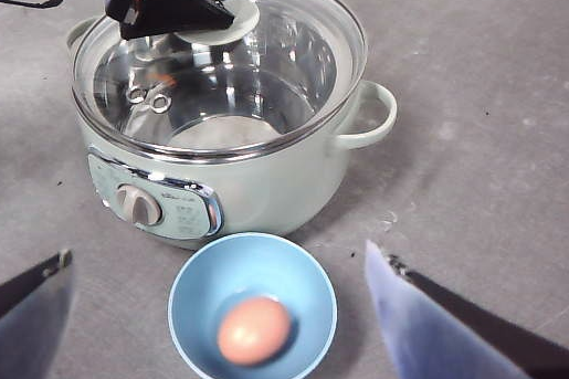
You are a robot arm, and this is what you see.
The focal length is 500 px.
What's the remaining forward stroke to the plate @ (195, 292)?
Approximately 20.9cm.
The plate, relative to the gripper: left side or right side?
Left.
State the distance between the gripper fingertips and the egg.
Approximately 24.2cm.
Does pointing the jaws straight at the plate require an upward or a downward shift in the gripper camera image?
Down.
